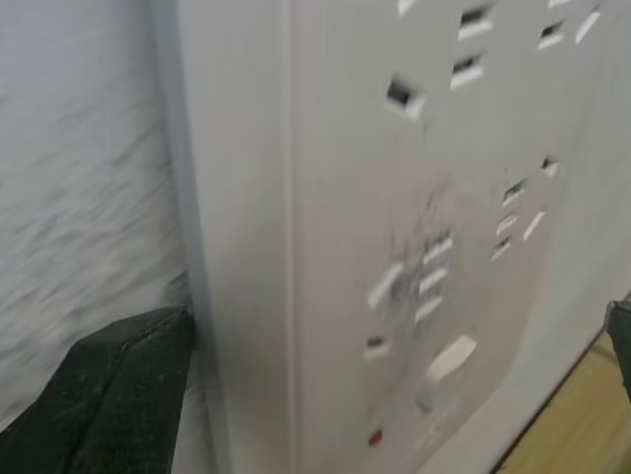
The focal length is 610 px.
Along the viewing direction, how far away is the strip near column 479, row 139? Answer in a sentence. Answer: The range from the camera to the strip near column 479, row 139 is 10.3 cm.
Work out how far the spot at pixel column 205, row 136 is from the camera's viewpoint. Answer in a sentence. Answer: From where the picture was taken, the spot at pixel column 205, row 136 is about 8.1 cm away.
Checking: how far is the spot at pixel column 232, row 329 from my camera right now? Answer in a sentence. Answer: The spot at pixel column 232, row 329 appears at a camera distance of 9.7 cm.
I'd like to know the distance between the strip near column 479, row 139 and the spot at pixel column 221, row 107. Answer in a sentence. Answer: The spot at pixel column 221, row 107 lies at a distance from the strip near column 479, row 139 of about 4.7 cm.
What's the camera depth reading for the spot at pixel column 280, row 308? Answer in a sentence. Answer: Along the camera's viewing axis, the spot at pixel column 280, row 308 is 9.0 cm out.
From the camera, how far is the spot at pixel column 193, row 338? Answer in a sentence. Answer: The camera's distance to the spot at pixel column 193, row 338 comes out to 10.0 cm.
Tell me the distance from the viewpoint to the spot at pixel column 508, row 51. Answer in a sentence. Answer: Along the camera's viewing axis, the spot at pixel column 508, row 51 is 9.9 cm out.
